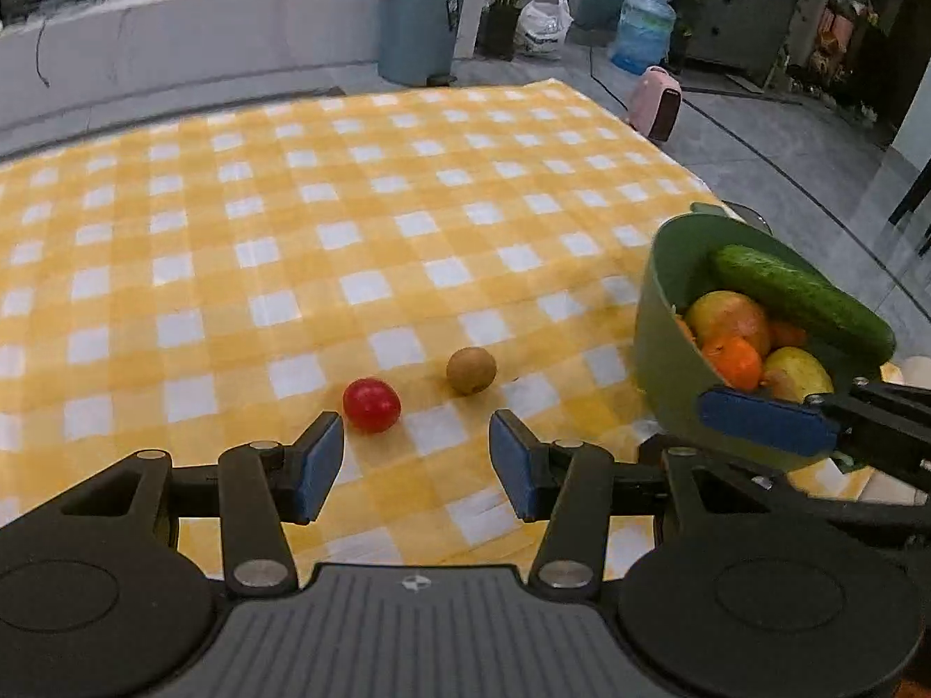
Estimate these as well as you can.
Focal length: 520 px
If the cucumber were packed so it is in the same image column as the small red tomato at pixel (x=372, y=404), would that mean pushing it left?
yes
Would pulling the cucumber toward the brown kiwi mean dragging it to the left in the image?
yes
